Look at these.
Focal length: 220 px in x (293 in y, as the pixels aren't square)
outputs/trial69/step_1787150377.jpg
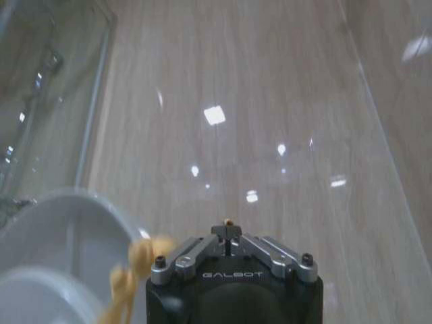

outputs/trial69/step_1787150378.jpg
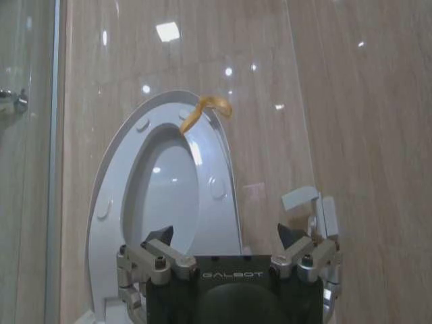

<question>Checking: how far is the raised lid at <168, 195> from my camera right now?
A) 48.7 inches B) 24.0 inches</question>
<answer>B)</answer>
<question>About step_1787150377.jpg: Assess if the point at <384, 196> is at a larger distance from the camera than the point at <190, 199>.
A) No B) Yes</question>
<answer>A)</answer>
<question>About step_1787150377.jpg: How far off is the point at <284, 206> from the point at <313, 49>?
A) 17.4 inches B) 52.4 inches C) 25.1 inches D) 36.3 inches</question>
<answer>A)</answer>
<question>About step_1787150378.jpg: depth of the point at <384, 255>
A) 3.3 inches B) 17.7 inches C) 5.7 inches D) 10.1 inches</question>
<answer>B)</answer>
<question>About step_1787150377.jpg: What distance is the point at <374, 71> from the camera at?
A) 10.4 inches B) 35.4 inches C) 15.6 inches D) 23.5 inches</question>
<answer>D)</answer>
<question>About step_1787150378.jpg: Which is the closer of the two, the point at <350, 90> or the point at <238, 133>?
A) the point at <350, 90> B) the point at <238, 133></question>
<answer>A)</answer>
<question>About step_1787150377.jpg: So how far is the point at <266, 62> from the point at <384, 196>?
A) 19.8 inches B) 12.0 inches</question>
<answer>A)</answer>
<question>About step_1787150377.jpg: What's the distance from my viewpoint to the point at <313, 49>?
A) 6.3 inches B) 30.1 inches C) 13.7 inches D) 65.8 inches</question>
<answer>B)</answer>
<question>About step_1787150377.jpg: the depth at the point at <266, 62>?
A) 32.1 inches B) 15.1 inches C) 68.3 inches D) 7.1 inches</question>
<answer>A)</answer>
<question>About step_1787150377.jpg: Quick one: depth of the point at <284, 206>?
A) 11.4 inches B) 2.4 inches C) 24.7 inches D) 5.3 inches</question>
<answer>C)</answer>
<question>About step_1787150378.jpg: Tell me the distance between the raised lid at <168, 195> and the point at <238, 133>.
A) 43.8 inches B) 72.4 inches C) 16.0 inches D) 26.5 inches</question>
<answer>C)</answer>
